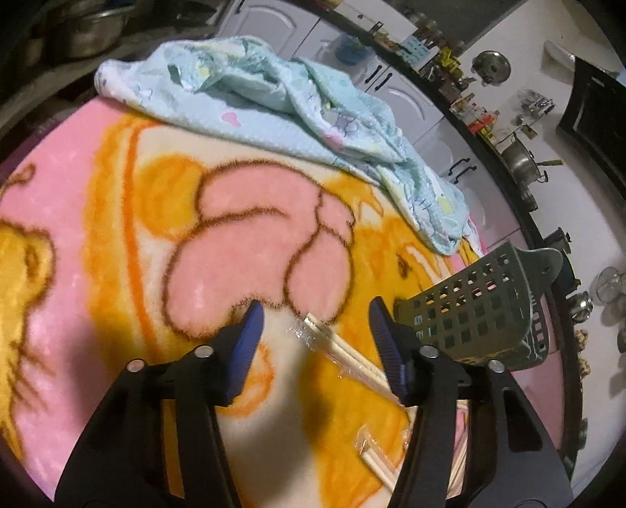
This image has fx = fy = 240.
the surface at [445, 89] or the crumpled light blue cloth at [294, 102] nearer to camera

The crumpled light blue cloth at [294, 102].

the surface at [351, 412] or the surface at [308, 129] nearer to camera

The surface at [351, 412].

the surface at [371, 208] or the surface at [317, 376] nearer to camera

The surface at [317, 376].

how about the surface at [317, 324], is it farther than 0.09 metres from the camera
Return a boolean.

True

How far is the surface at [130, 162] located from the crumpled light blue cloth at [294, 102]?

0.183 metres.

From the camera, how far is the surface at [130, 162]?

0.128 metres.

